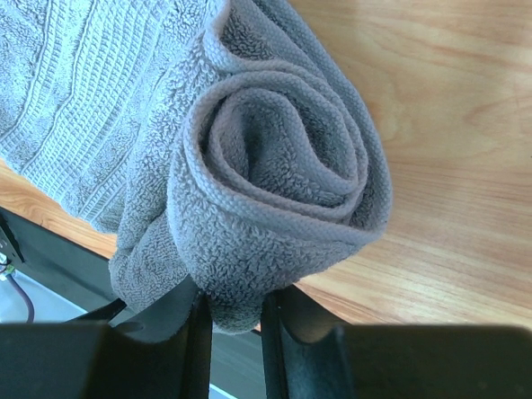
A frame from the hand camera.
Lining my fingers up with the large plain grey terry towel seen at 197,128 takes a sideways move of 0.4 inches left.
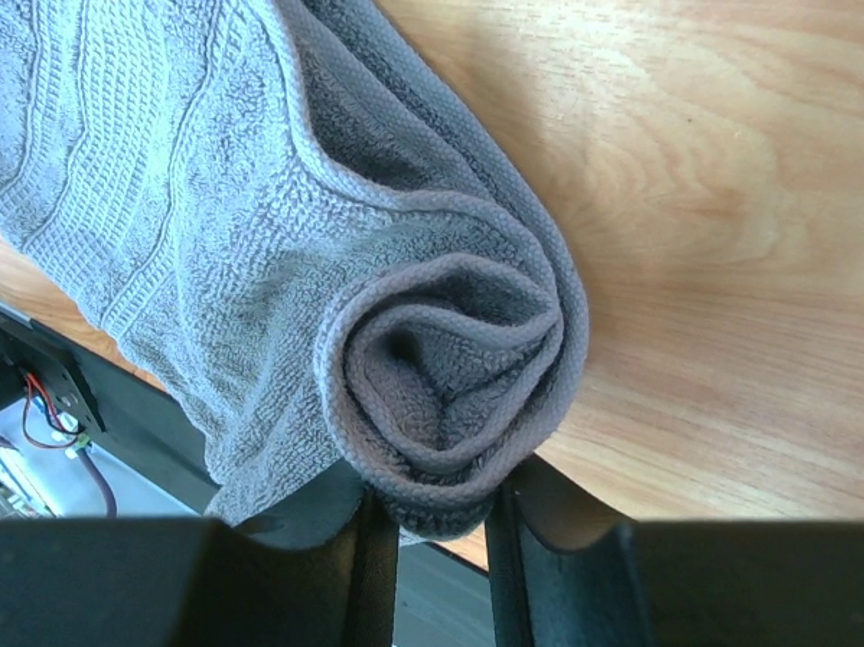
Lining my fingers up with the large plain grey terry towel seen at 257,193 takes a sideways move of 1.9 inches left.
